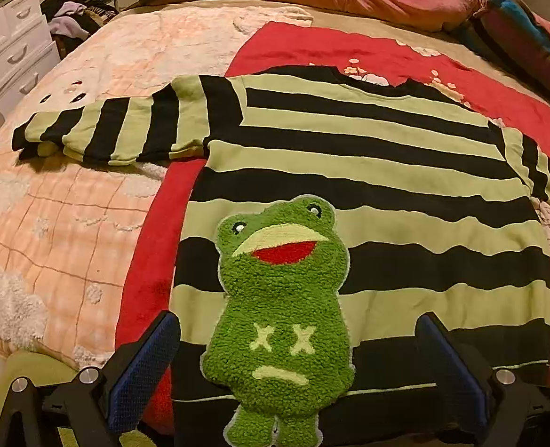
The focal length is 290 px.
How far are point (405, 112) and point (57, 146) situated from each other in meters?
0.516

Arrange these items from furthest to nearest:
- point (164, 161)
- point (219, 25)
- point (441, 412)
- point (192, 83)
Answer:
1. point (219, 25)
2. point (192, 83)
3. point (164, 161)
4. point (441, 412)

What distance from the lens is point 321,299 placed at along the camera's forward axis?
0.205 m

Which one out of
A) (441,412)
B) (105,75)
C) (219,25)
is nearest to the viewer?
(441,412)

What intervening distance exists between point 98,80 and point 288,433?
24.89 inches

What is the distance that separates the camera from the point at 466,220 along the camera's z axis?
0.261m

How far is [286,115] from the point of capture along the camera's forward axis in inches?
13.99

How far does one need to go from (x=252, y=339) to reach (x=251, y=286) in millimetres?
40

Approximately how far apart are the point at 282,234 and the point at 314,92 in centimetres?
26.1

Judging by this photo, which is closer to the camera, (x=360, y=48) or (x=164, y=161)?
(x=164, y=161)

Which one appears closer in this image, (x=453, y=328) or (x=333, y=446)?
(x=333, y=446)

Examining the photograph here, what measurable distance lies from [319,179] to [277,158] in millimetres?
51

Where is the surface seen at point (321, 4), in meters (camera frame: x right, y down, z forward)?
(0.124, -0.673, 0.692)

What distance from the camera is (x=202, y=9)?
2.283 ft

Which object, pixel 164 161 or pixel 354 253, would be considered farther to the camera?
pixel 164 161

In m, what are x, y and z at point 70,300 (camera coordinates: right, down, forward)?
(-0.201, 0.072, 0.224)

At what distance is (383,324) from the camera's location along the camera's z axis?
207 millimetres

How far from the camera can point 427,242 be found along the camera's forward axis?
24.8 centimetres

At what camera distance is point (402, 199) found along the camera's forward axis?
0.282m

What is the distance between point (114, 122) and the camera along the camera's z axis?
0.351 m

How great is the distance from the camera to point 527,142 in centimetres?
34.8

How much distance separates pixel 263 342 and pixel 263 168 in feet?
0.566

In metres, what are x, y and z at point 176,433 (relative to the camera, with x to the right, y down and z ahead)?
(-0.075, 0.149, 0.160)
